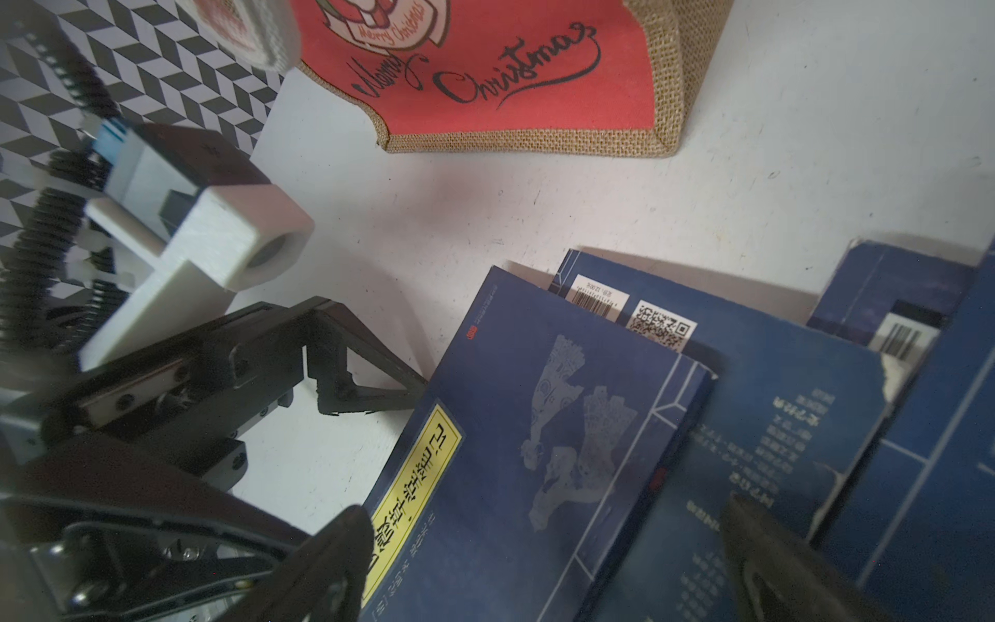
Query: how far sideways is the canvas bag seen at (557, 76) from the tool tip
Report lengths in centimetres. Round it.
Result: Right 2 cm
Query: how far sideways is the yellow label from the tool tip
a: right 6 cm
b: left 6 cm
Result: b: left 6 cm
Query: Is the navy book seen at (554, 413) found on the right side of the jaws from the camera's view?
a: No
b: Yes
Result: b: Yes
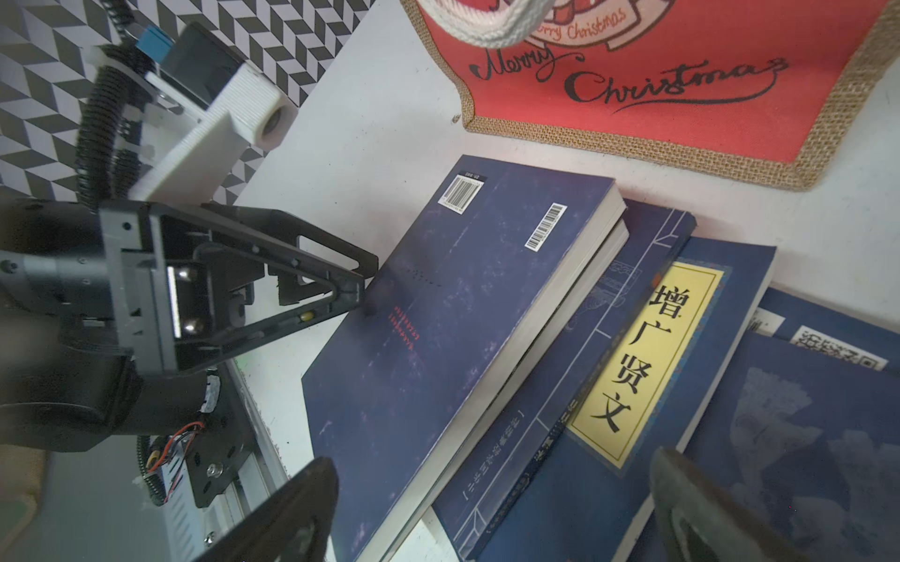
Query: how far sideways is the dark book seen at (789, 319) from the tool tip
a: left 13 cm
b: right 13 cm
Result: b: right 13 cm
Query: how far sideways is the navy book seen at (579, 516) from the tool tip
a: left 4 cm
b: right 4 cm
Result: b: right 4 cm
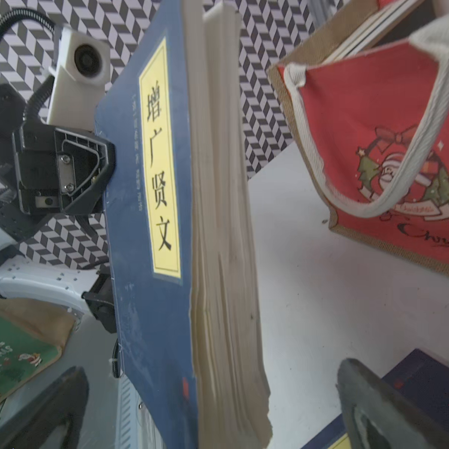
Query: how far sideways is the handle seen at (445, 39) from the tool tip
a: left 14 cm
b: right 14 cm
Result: b: right 14 cm
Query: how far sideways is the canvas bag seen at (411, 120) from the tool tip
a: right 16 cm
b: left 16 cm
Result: a: right 16 cm
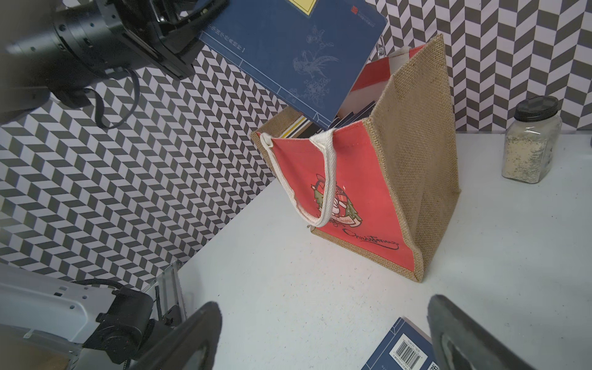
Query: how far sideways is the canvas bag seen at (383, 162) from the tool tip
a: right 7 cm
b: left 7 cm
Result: a: right 7 cm
